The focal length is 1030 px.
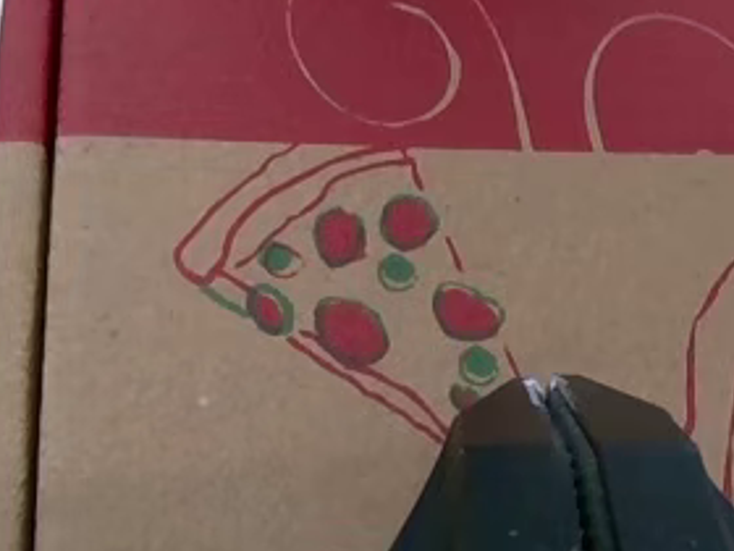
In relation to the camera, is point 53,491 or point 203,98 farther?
point 203,98

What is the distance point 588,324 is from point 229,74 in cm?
5.1

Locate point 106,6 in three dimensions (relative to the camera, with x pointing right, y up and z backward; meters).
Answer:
(-0.030, 0.031, -0.125)

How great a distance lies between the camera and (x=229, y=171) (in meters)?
0.116

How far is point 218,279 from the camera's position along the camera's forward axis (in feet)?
0.358

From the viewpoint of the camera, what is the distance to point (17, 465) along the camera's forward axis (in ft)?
0.317

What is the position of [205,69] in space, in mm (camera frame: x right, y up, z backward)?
(-18, 24, -122)

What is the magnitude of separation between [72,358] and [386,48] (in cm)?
5.4

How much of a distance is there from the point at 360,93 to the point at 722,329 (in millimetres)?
51

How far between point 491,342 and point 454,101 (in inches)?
1.29

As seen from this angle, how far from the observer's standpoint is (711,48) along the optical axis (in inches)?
5.41

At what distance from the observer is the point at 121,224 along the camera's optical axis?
0.363 ft

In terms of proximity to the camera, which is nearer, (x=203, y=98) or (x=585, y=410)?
(x=585, y=410)

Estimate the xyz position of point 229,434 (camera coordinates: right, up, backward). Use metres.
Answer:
(-0.013, -0.015, -0.101)

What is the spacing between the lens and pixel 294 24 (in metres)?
0.128

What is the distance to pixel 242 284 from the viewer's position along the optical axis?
0.109 m

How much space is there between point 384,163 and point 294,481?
40mm

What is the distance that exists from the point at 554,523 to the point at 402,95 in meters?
0.067

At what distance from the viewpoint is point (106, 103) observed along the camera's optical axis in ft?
0.387

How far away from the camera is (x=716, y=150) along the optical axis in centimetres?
12.9
